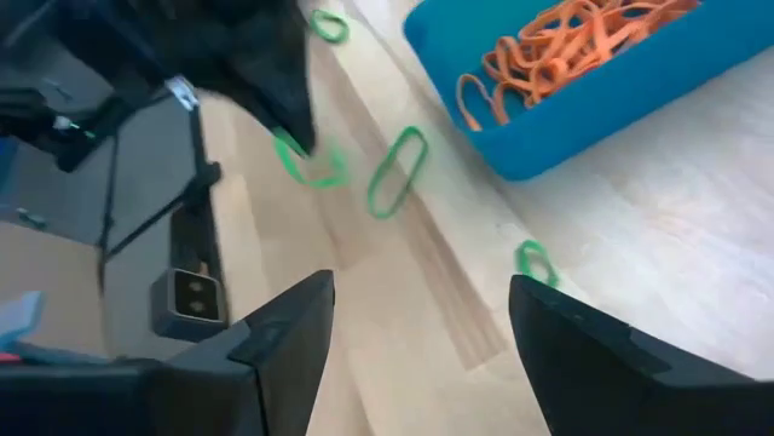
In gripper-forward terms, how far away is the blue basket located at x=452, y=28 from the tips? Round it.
approximately 20 centimeters

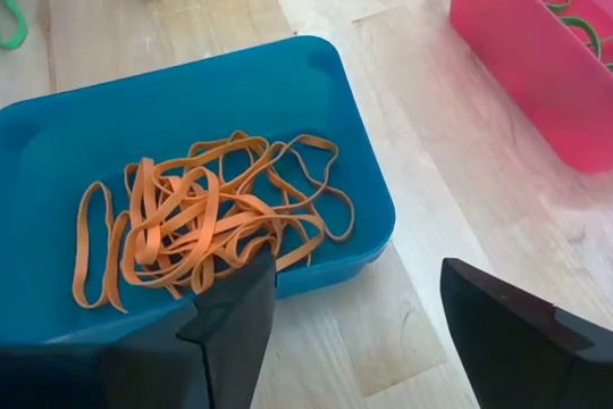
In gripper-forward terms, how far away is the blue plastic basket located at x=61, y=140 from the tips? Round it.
approximately 11 centimeters

